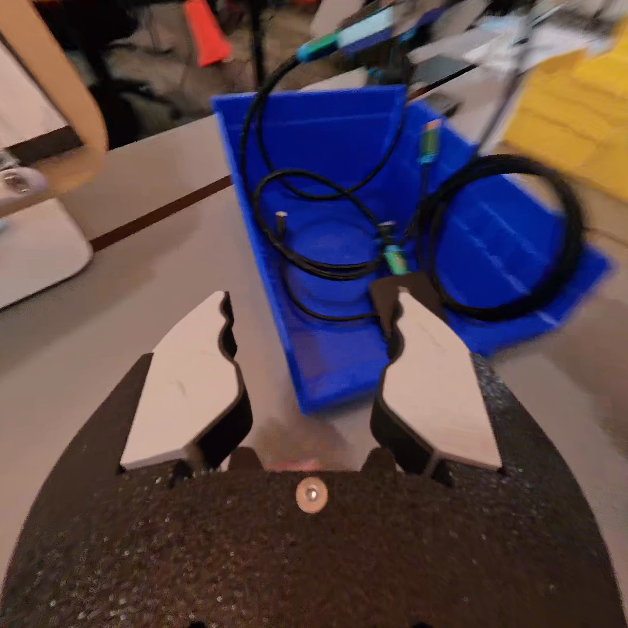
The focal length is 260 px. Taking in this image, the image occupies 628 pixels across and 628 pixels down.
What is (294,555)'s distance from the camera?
0.137 ft

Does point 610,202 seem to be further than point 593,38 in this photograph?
No

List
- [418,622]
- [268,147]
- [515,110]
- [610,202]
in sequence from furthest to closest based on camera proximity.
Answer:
[515,110]
[610,202]
[268,147]
[418,622]

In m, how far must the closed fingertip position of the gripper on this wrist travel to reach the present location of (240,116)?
0.234

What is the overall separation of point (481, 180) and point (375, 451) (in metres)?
0.259

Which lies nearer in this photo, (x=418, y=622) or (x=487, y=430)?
(x=418, y=622)

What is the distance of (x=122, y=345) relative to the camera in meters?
0.226

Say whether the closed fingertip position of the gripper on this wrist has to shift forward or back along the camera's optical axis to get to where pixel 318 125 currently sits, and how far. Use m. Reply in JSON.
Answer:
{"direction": "forward", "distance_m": 0.149}

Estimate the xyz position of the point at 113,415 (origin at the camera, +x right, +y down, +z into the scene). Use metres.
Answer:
(-0.051, 0.026, 0.067)

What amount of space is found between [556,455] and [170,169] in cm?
45.7

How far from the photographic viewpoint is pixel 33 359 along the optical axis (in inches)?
8.45

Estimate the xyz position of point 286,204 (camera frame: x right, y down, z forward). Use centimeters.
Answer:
(-3.5, -13.7, 33.1)

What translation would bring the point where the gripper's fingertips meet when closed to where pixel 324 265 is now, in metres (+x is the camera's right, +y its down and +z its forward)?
(0.010, -0.035, 0.107)

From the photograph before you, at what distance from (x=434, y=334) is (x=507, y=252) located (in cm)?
18.2

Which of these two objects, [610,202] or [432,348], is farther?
[610,202]

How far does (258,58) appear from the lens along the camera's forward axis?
1778 mm

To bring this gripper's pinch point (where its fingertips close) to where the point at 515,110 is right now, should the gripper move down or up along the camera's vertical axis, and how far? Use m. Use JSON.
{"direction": "up", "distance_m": 0.325}

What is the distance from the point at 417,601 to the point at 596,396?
295 millimetres

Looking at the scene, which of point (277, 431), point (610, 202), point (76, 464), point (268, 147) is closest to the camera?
point (76, 464)

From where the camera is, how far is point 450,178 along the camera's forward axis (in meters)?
0.237

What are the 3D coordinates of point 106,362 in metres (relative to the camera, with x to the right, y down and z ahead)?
(-0.171, 0.040, 0.217)

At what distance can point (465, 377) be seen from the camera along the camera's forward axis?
0.256 feet

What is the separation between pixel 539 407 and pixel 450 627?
0.819 feet

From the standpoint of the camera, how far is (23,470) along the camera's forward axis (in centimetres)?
17.6

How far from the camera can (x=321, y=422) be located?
0.664 feet

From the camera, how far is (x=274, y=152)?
0.973ft

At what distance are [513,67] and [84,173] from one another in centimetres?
100.6
